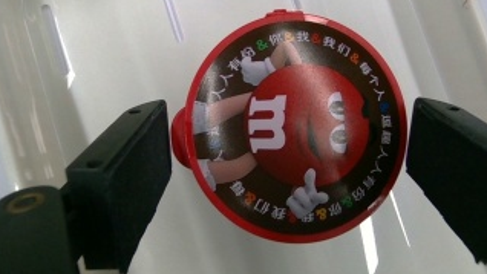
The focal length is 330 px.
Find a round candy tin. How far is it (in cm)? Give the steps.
Pixel: (290, 123)
Edges: (215, 48), (376, 209)
Span in pixels = √((376 − 215)² + (209 − 48)²) = 228 px
True span ≈ 5.5 cm
Depth = focal length × true span ÷ span in pixels = 330 × 5.5 ÷ 228 = 8.0 cm
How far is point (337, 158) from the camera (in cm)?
8.0
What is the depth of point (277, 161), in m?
0.078
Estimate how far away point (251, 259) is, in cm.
16.2
